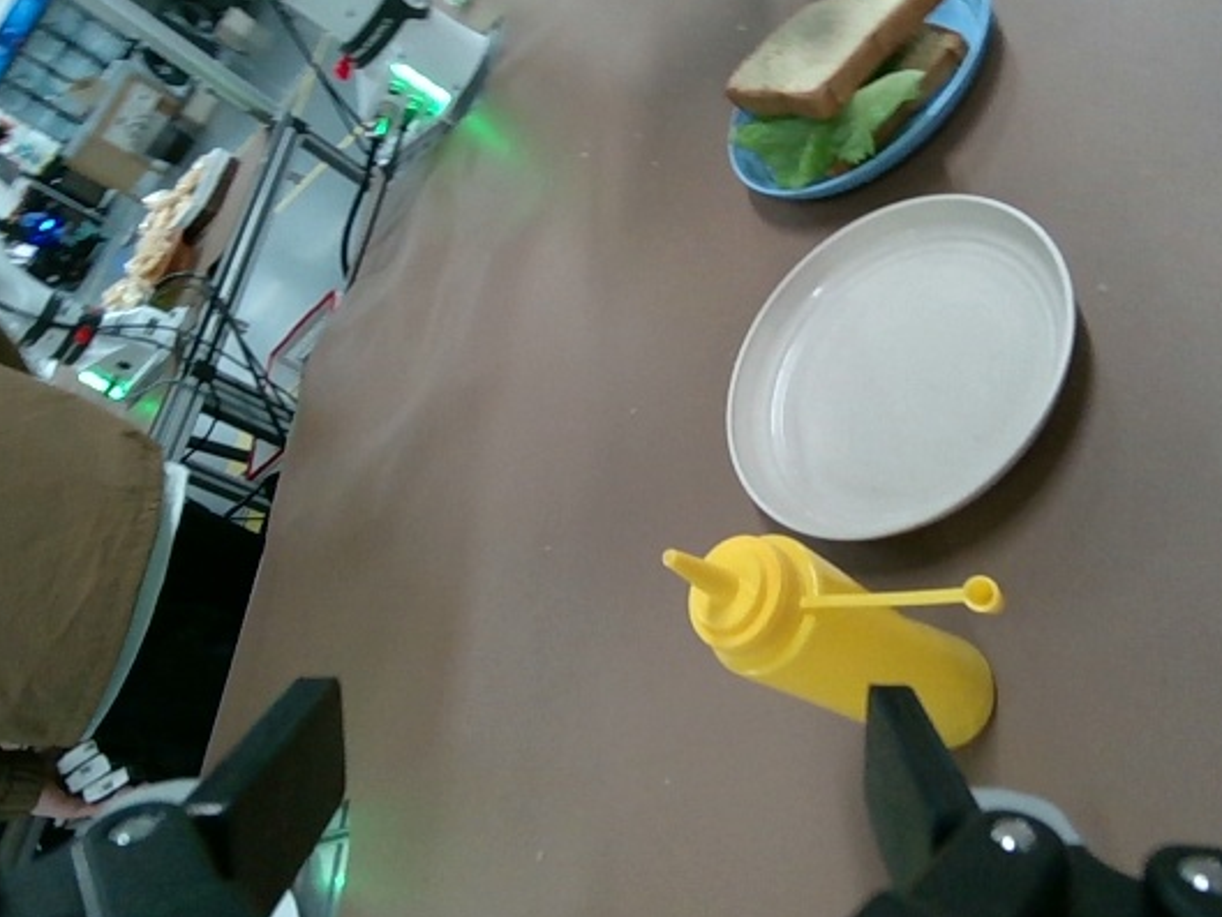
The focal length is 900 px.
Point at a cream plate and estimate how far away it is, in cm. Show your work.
Pixel: (904, 361)
Opposite edges: (761, 507), (1039, 229)
Apparent size = √((1039 - 761)² + (507 - 229)²) = 393 px
Real size ≈ 19.5 cm
Distance from the camera = focal length · real size / apparent size = 900 · 19.5 / 393 = 44.7 cm
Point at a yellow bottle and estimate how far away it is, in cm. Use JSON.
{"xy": [821, 657], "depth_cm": 27.9}
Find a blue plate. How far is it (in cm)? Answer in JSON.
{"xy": [966, 10], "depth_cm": 56.4}
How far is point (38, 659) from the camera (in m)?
0.907
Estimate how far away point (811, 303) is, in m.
0.531
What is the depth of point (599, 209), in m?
0.788
